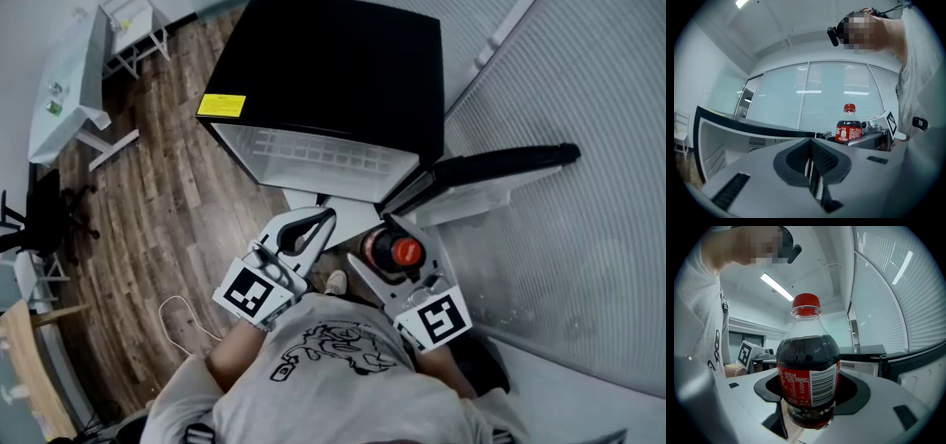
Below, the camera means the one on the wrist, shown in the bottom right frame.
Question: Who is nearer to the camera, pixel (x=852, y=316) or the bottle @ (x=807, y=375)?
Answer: the bottle @ (x=807, y=375)

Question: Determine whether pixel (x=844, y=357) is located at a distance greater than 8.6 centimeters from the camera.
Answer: yes

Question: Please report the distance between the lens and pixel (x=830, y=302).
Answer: roughly 260.7 centimeters

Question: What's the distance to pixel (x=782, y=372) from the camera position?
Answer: roughly 6.1 centimeters

